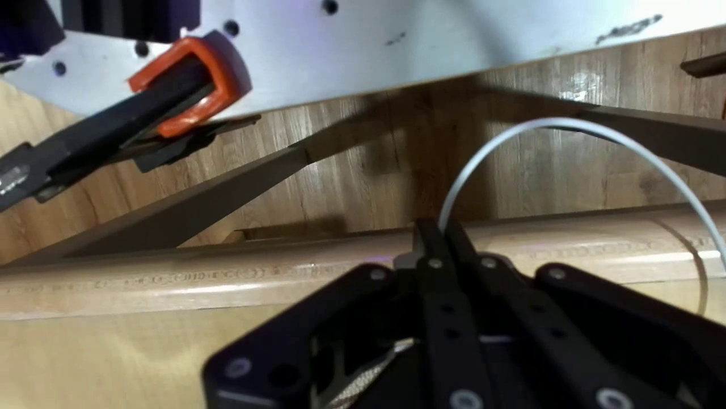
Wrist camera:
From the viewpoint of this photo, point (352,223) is 112 centimeters away.
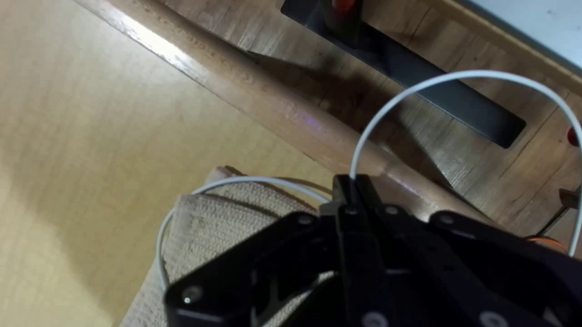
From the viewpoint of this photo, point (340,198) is 15 centimeters away.
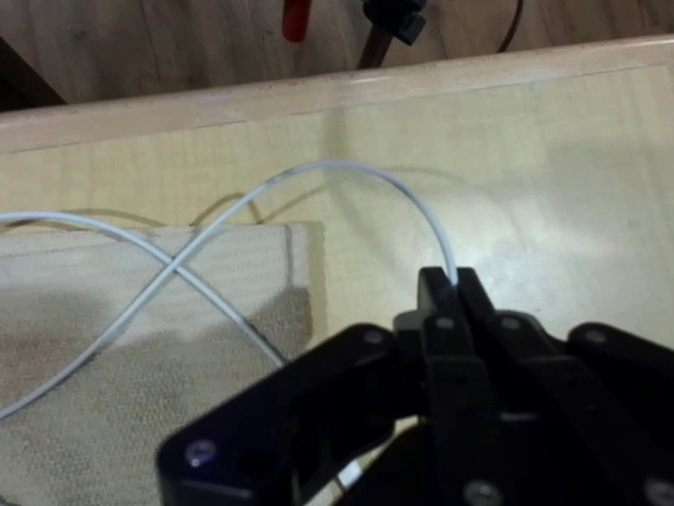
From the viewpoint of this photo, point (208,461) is 8 centimeters away.
